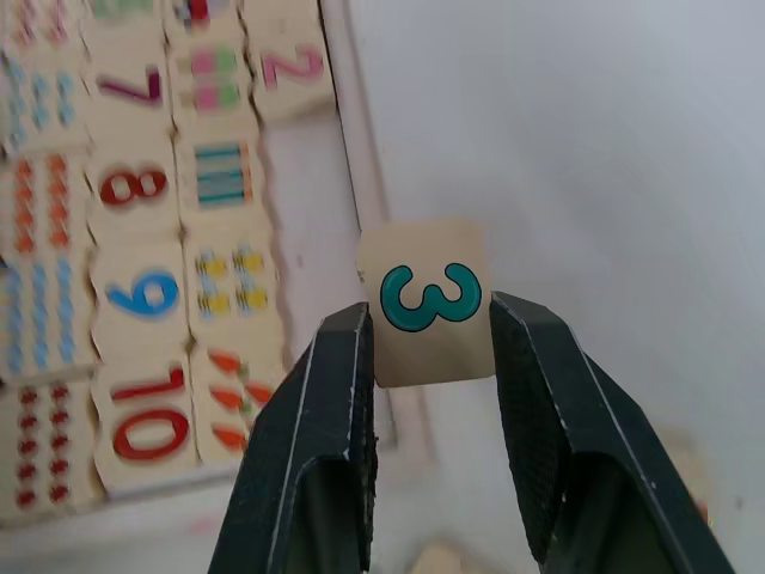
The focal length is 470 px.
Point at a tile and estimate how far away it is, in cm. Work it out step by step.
Location: (132, 176)
Endpoints: (92, 196), (175, 189)
Apparent size = √((175 − 92)² + (196 − 189)²) = 83 px
Physical size ≈ 2.6 cm
Distance from the camera = focal length × physical size / apparent size = 470 × 2.6 / 83 = 14.7 cm
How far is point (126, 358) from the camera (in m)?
0.14
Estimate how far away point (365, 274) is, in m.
0.10
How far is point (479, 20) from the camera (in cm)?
17.8
